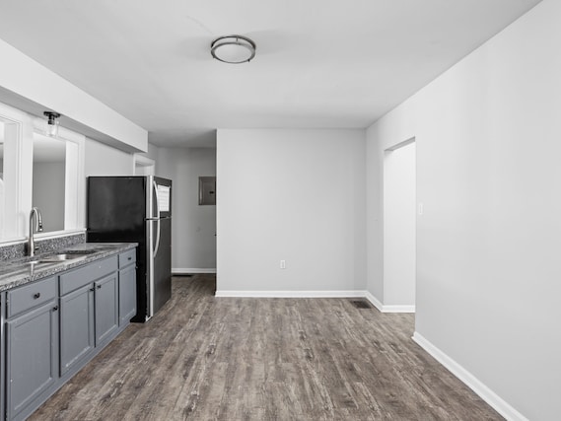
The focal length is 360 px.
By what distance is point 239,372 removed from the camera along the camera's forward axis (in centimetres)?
286

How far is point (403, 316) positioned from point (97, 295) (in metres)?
3.36

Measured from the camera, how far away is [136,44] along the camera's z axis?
8.09 feet

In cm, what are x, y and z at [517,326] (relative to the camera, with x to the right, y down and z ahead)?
(142, 70, 223)

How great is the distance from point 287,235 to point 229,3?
360 cm

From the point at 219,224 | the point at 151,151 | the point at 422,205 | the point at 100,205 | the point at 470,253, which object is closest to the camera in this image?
the point at 470,253

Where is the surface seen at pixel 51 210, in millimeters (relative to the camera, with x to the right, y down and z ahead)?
(-2366, 0, 3660)

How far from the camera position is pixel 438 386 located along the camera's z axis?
267 centimetres

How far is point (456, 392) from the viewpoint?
259 cm

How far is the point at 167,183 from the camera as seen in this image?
4639 mm

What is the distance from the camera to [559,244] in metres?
1.92

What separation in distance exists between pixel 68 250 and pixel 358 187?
375 cm

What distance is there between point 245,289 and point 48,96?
341 centimetres

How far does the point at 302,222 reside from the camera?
5.26 meters

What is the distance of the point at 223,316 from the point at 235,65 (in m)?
2.81

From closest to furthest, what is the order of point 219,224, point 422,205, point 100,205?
point 422,205 < point 100,205 < point 219,224

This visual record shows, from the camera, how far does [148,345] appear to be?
335cm

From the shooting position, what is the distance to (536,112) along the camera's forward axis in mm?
2075

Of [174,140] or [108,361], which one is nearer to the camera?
[108,361]

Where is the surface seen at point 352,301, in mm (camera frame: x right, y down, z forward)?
(991, 1254, 5053)

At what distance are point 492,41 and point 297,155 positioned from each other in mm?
3038

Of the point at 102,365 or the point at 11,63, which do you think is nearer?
the point at 11,63

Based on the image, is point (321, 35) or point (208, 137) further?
point (208, 137)
